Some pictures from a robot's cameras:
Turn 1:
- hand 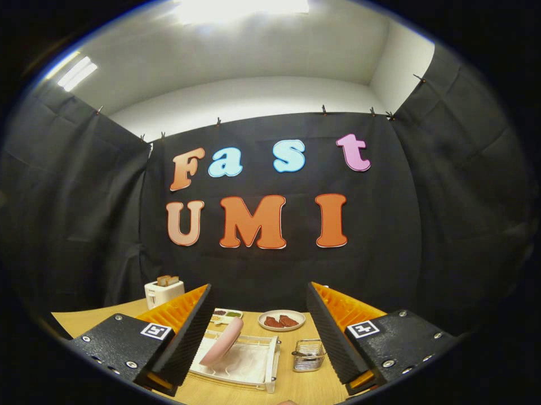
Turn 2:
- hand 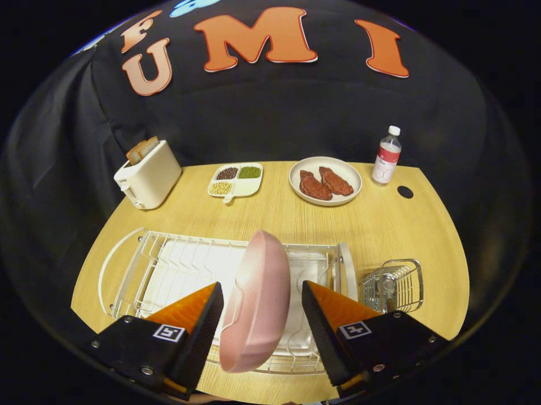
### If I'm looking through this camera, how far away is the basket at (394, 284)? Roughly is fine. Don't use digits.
Nine inches

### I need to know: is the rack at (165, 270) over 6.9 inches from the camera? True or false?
True

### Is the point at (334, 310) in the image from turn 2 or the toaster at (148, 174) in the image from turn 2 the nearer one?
The point at (334, 310) in the image from turn 2

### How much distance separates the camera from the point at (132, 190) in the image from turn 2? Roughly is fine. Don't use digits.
Sixteen inches

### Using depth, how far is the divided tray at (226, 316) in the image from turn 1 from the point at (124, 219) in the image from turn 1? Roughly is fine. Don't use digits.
Thirty-five inches

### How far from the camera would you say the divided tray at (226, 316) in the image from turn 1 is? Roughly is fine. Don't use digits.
Twenty-six inches

